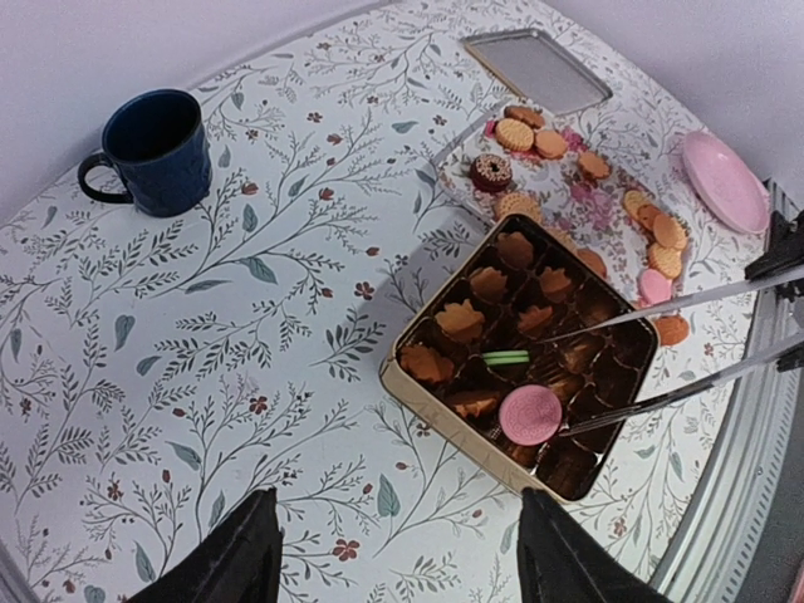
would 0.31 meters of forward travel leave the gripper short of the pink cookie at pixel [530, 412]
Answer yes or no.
No.
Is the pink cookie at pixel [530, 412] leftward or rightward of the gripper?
Confirmed: right.
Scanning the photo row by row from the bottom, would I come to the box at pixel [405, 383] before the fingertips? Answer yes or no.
No.
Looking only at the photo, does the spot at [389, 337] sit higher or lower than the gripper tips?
In the photo, the spot at [389, 337] appears higher than the gripper tips.
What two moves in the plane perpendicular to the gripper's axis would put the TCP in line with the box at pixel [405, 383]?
The alignment correction needed for the box at pixel [405, 383] in the gripper's own frame is 0.004 meters right and 0.089 meters down.
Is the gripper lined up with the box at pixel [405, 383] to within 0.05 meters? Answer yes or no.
No.
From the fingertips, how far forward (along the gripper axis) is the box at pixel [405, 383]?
Still 0.170 meters.
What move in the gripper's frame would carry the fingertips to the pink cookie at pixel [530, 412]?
It's 0.091 meters right, 0.107 meters down and 0.157 meters forward in the gripper's frame.
